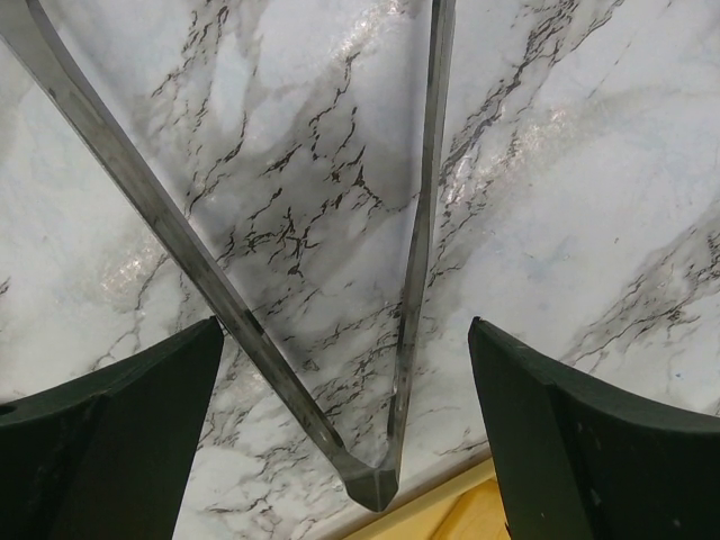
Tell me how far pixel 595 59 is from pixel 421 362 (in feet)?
0.427

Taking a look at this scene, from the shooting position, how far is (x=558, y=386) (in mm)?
88

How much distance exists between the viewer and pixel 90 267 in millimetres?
161

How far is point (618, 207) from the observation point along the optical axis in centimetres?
17.0

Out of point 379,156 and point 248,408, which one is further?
point 248,408

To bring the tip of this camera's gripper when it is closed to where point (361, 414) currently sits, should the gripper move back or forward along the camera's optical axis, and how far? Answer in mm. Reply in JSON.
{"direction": "forward", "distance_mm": 46}

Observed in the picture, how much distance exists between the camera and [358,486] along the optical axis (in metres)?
0.211

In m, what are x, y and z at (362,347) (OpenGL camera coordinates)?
(0.000, -0.030, -0.183)

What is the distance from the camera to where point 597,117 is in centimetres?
15.7

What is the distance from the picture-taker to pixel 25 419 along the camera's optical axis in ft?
0.229

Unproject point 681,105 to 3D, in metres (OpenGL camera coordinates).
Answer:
(0.115, 0.062, -0.158)

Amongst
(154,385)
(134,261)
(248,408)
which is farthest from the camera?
(248,408)

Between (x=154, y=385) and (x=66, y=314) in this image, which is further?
(x=66, y=314)

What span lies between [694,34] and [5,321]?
0.885 feet

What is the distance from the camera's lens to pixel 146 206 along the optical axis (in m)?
0.155

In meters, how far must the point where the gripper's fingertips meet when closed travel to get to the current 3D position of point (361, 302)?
0.028

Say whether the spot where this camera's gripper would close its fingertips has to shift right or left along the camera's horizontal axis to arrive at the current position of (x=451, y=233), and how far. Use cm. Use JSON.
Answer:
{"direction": "right", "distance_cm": 4.0}

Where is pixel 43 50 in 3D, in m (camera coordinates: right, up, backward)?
(-0.099, 0.070, -0.136)

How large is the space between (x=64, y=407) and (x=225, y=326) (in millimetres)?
98

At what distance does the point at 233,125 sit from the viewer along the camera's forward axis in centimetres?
14.8

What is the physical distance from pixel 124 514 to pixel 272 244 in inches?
3.83

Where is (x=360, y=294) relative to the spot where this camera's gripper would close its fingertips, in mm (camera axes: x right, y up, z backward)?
(5, 11, -25)

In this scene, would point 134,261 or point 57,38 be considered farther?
point 134,261

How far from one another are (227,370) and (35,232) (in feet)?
0.282

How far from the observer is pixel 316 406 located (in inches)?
7.57

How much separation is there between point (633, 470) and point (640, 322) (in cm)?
15.4

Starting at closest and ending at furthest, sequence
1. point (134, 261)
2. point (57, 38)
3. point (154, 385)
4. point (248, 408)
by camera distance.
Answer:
point (154, 385) < point (57, 38) < point (134, 261) < point (248, 408)
